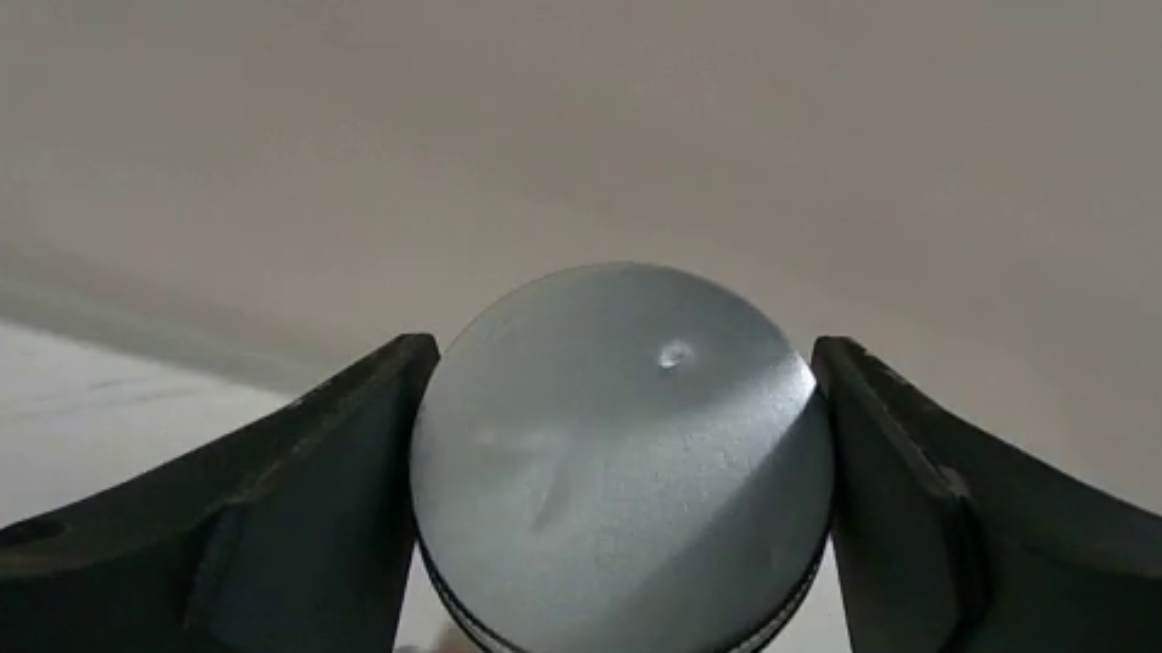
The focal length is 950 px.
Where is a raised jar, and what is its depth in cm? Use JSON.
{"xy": [624, 471], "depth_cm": 12.1}
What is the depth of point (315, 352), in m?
0.70
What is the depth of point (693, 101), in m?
0.57
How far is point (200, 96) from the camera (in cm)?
56.6
